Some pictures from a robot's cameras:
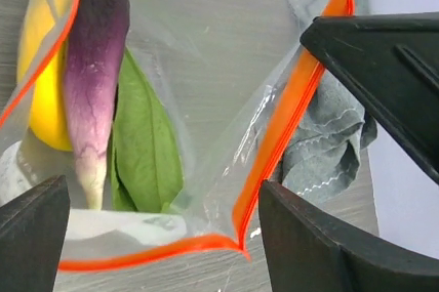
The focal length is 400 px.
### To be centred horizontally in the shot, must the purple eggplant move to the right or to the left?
Right.

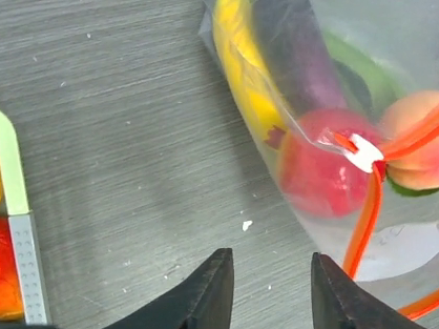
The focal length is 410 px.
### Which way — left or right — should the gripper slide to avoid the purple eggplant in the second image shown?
Left.

